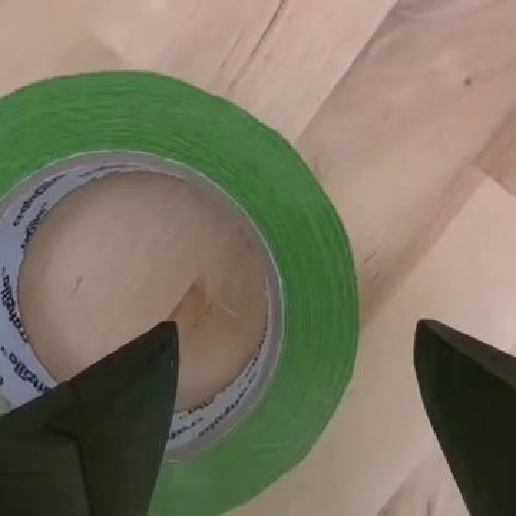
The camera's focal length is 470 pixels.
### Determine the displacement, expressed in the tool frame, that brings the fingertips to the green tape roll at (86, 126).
left by 5.1 centimeters; up by 4.7 centimeters; forward by 1.8 centimeters

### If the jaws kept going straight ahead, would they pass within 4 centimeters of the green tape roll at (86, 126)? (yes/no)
no

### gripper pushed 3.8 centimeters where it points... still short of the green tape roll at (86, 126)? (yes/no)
no

